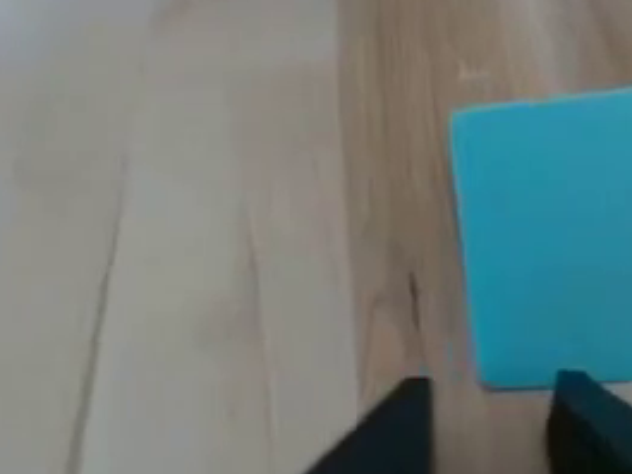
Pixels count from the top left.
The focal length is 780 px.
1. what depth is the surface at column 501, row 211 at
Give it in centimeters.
Around 11.1 centimeters.
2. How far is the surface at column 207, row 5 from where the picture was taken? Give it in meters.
Around 0.188 meters.
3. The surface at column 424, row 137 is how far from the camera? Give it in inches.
Around 5.8 inches.
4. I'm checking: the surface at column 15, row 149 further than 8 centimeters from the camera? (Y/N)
Y.
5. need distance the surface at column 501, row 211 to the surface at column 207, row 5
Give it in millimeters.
Around 106 millimeters.
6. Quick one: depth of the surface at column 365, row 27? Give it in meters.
Around 0.171 meters.
